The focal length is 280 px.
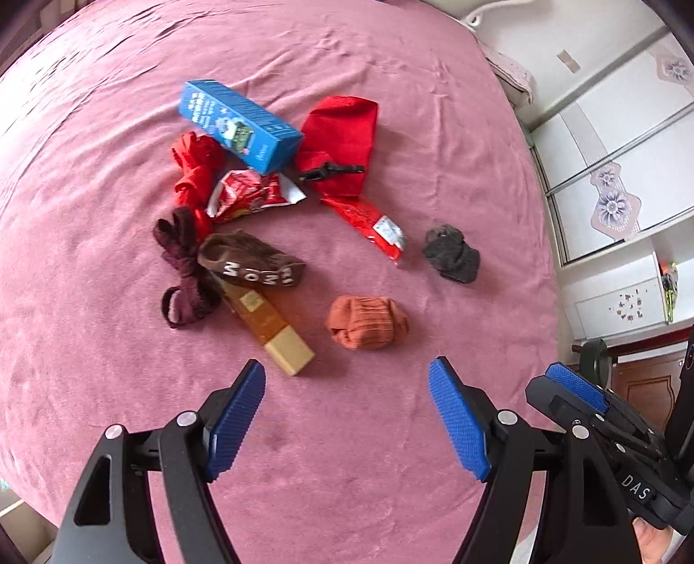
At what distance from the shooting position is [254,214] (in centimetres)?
27.5

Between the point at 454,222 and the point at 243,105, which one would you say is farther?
the point at 454,222

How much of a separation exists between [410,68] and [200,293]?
653 mm

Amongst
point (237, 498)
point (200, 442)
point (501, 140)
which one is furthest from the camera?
point (501, 140)

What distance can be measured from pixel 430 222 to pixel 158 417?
1.280 feet

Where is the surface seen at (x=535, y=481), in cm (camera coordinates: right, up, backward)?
(33.1, -34.4, -30.4)

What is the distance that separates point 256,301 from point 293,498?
193 millimetres

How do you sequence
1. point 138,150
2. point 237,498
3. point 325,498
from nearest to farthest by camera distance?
point 237,498 → point 325,498 → point 138,150

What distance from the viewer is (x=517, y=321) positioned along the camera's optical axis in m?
0.378

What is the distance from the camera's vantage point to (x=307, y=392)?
244 mm

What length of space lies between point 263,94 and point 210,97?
0.124 metres

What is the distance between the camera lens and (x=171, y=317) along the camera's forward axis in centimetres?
21.6

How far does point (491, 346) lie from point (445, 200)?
221 millimetres

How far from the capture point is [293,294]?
0.875 ft

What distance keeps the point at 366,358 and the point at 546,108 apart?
239.4cm

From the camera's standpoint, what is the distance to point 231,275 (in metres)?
0.213

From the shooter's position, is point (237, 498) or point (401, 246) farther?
point (401, 246)

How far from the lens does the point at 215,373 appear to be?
22.1 cm

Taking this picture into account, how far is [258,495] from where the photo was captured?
0.639 feet

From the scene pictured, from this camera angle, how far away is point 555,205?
140.7cm

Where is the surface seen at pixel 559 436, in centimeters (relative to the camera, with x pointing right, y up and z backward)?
(7.3, -5.2, -6.3)

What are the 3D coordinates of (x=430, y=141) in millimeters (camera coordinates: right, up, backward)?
(142, 241, -418)

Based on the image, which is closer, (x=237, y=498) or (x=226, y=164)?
(x=237, y=498)
